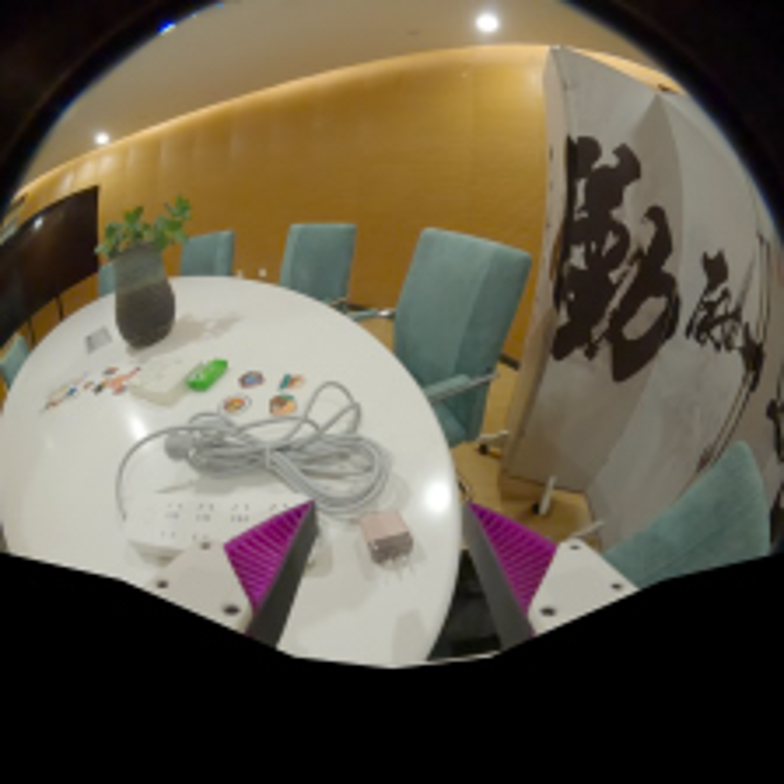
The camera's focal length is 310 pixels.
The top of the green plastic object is 0.023m above the work surface.
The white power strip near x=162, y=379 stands 0.030m high.
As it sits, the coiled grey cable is 0.068m tall.
